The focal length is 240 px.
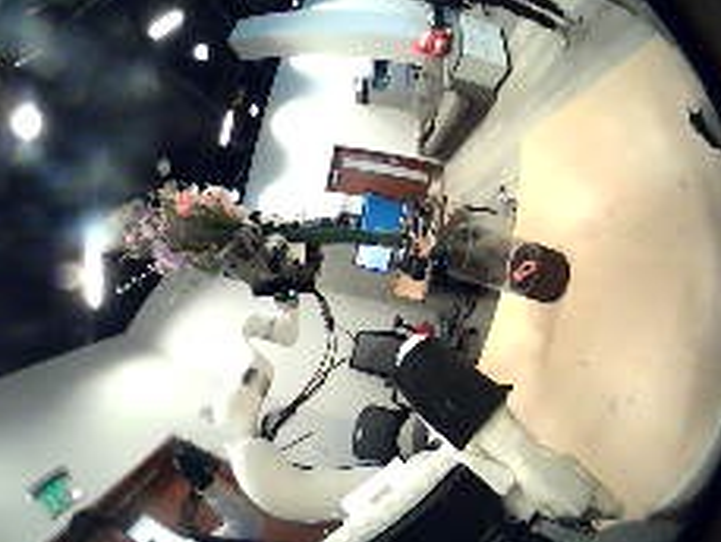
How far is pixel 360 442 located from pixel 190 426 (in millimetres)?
1227

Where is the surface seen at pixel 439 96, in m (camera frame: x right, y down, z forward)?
(1.257, -2.573, 3.039)

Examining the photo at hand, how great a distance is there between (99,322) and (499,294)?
4082mm

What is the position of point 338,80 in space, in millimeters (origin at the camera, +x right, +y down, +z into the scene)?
(-266, -3665, 3847)

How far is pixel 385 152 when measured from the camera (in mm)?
3979

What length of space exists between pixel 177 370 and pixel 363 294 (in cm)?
220.8

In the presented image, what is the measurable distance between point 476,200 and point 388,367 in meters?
2.05

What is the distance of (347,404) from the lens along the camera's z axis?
6.416ft

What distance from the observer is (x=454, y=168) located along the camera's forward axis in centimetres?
342.4

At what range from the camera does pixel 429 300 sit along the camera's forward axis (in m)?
2.89

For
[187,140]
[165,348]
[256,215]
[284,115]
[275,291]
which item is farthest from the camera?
[284,115]

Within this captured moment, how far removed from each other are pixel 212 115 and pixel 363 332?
12.924ft

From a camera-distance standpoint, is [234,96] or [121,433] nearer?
[121,433]

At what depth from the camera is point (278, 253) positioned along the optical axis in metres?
0.39

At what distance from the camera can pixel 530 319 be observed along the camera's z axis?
522 millimetres

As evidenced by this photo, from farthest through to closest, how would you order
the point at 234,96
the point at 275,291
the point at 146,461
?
1. the point at 234,96
2. the point at 146,461
3. the point at 275,291

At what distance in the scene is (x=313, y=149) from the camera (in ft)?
12.90

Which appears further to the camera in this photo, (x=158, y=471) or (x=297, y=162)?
(x=297, y=162)

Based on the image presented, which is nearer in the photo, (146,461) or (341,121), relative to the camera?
(146,461)

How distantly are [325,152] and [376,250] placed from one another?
2619mm

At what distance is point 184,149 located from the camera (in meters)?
2.58

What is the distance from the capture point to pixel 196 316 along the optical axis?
213.0 centimetres

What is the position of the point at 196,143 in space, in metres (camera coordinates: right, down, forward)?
(-2.345, -1.984, 2.772)
